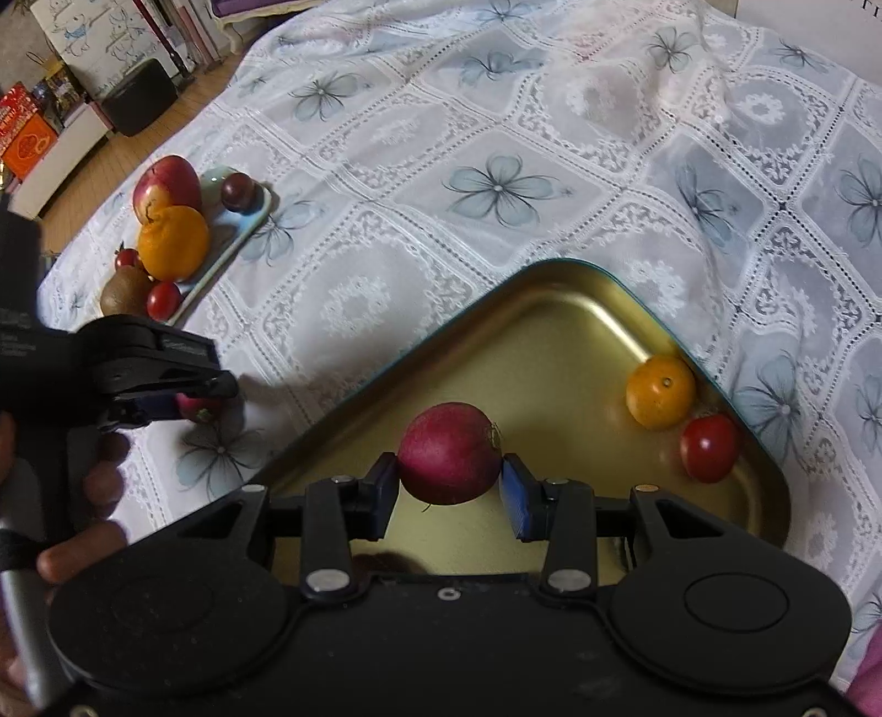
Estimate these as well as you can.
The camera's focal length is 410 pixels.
To swap the places of the red tomato located at [709, 442] and the radish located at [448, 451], which way in the image must the red tomato located at [709, 442] move, left or right?
1. right
2. left
=> 2
Swiping on a touchscreen showing this image from the radish straight over to the red tomato located at [709, 442], would the swipe go right or left?
1. left
2. right
=> 2
